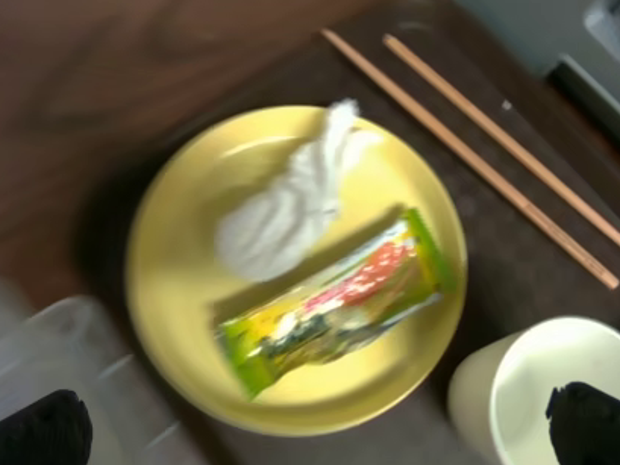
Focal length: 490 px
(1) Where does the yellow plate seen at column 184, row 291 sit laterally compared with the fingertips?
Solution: left by 7.3 centimeters
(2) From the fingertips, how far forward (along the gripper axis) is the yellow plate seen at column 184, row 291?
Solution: 16.6 centimeters
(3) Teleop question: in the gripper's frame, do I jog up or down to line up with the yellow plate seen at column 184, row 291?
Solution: down
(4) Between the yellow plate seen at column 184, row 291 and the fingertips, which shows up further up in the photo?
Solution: the yellow plate seen at column 184, row 291
